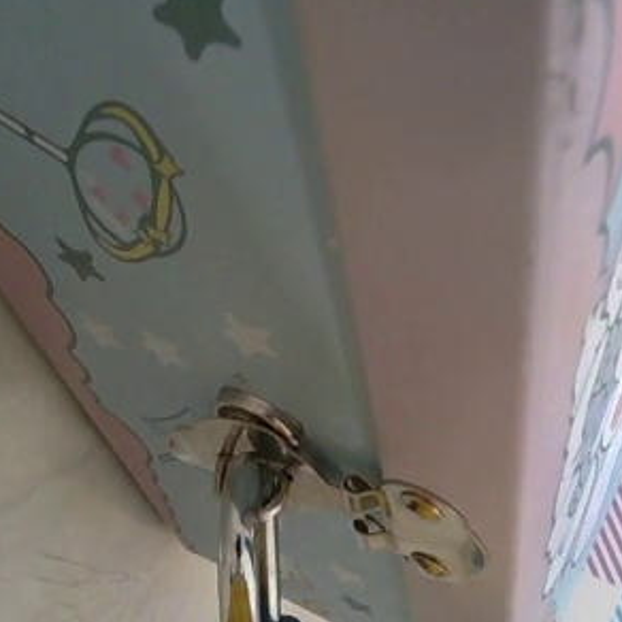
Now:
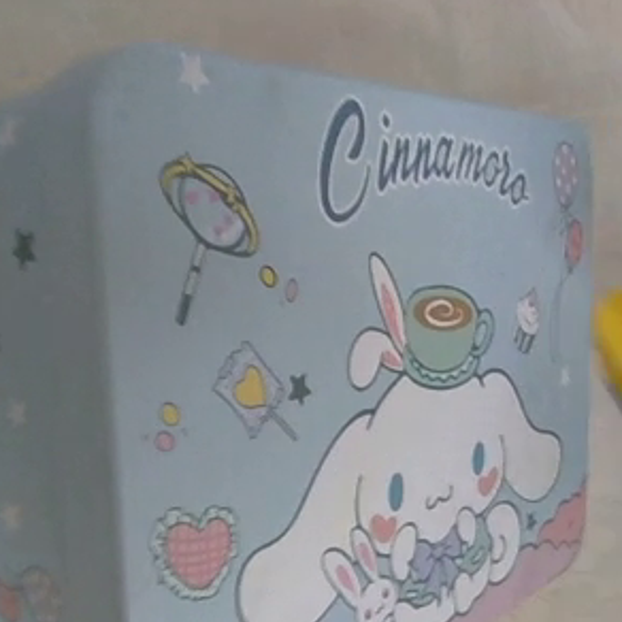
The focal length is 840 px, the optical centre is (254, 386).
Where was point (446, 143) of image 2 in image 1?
out of view
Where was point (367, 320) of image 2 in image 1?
out of view
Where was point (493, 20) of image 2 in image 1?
out of view
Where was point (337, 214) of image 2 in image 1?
out of view
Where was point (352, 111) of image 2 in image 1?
out of view
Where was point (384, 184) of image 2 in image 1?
out of view
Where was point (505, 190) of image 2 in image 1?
out of view
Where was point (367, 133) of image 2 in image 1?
out of view
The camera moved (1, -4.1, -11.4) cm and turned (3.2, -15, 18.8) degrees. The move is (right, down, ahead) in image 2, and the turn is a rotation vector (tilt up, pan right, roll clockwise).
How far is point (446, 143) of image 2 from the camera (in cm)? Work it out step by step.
Match in image 1: out of view, so can't triangulate
Estimated depth ≈ 18.0 cm
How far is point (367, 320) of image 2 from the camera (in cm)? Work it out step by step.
Match in image 1: out of view, so can't triangulate
Estimated depth ≈ 16.5 cm
